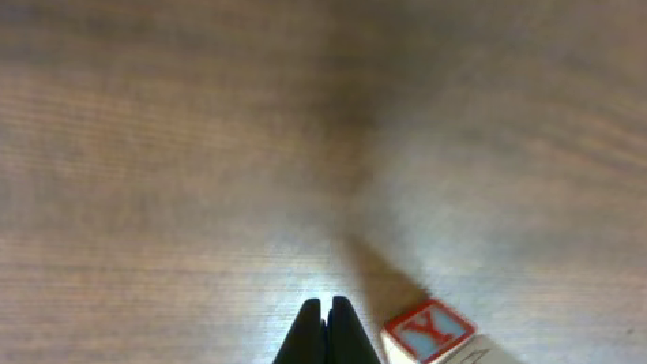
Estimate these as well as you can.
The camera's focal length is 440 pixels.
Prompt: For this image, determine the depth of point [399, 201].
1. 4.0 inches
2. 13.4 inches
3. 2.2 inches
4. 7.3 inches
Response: 4.

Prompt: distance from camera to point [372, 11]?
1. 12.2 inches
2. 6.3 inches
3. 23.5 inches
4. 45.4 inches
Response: 2.

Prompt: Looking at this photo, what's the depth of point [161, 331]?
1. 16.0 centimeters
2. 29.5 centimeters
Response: 1.

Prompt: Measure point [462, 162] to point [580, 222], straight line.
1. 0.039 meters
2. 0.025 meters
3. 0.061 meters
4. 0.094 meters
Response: 4.

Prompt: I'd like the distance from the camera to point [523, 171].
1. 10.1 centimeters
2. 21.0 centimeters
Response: 2.

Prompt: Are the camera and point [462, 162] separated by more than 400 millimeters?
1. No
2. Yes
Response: 1.

